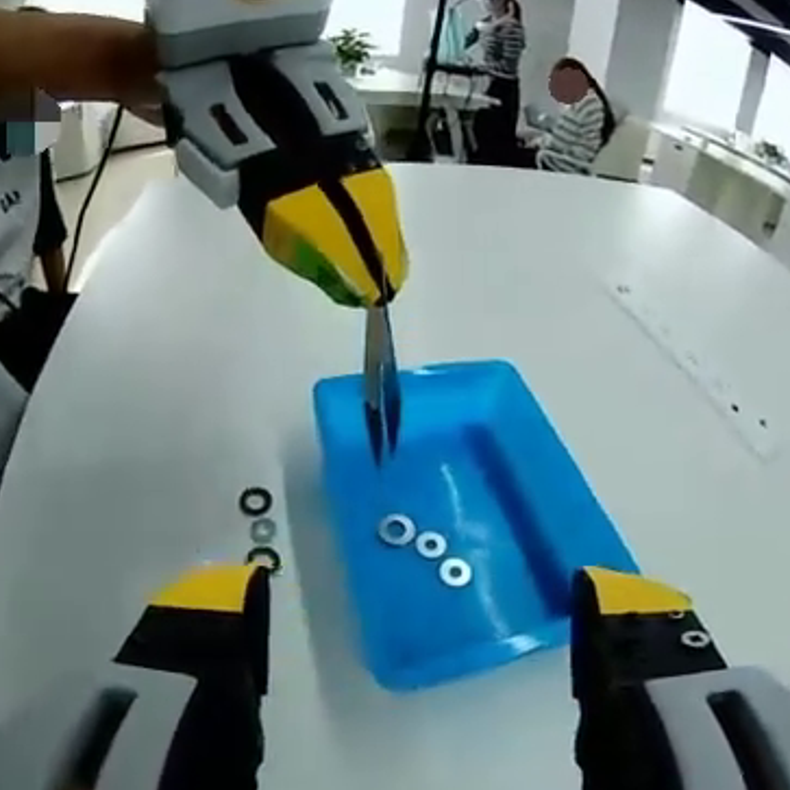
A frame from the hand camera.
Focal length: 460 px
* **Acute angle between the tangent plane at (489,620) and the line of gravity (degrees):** 89
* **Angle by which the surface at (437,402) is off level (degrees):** 81
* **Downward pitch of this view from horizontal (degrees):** 43
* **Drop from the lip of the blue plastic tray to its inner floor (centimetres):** 5
